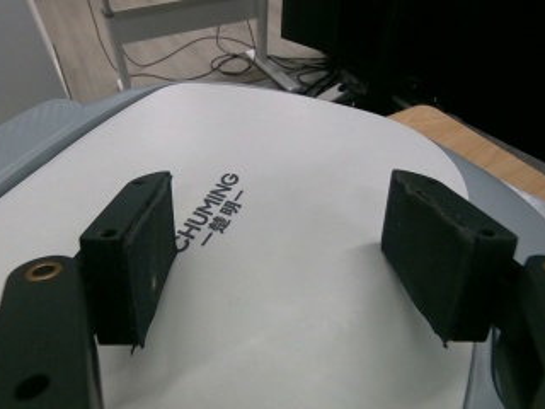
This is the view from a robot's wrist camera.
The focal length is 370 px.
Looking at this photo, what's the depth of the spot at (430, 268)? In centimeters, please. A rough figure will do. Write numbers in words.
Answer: Eight centimetres.
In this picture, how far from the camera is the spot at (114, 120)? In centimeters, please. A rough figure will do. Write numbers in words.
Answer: Sixteen centimetres.
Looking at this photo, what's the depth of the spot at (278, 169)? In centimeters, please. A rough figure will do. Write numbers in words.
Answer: Thirteen centimetres.
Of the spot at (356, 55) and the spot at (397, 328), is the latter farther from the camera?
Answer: No.
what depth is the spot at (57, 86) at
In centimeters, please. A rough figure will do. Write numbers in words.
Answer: One hundred forty-nine centimetres.
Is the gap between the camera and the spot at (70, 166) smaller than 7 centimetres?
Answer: No.
